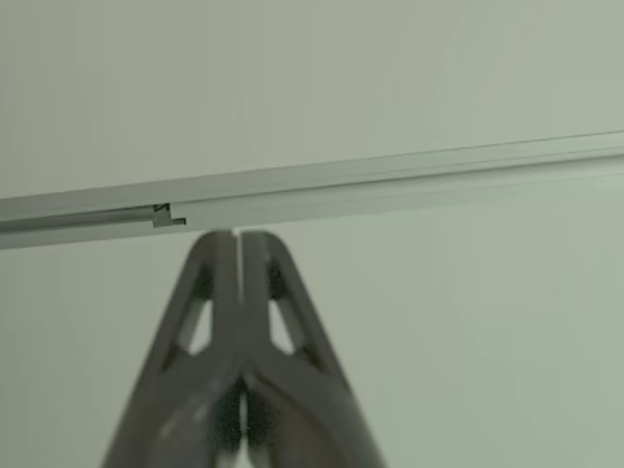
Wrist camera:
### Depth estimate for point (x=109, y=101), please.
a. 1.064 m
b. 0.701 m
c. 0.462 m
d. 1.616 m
b

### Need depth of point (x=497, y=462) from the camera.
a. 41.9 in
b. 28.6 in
a

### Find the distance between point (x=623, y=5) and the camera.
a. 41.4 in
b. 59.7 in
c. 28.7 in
c

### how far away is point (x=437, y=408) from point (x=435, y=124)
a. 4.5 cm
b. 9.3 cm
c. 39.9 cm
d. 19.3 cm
c

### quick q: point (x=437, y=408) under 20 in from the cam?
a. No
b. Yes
a

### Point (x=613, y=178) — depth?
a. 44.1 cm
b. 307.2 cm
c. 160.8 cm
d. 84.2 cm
d

